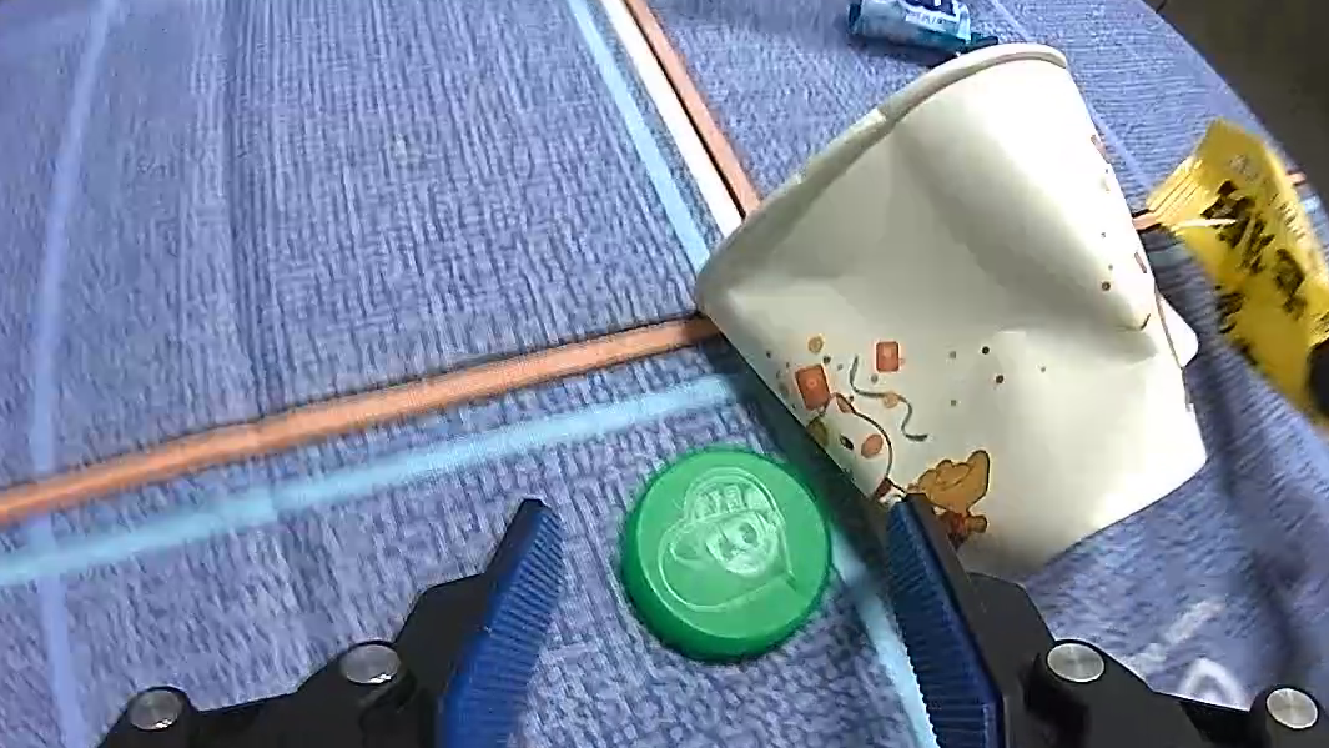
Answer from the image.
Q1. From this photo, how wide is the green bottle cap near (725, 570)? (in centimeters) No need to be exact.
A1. About 4 cm.

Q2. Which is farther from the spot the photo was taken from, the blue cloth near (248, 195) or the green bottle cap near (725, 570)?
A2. The blue cloth.

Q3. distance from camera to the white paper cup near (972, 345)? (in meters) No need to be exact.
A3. About 0.12 m.

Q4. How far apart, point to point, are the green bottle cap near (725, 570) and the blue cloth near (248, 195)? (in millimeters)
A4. About 131 mm.

